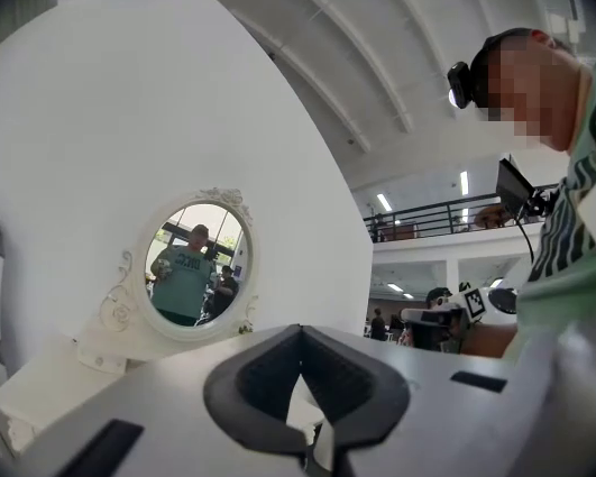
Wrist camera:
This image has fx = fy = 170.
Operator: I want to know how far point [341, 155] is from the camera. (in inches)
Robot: Roughly 219.7 inches from the viewpoint.
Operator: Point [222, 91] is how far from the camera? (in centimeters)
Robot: Estimated at 80.2 centimeters.
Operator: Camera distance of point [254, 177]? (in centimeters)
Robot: 90.3 centimeters.
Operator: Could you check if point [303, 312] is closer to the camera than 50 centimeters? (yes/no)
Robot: No
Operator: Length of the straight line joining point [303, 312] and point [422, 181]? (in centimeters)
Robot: Somewhere around 588.5 centimeters.
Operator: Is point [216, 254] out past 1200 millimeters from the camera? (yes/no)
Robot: No
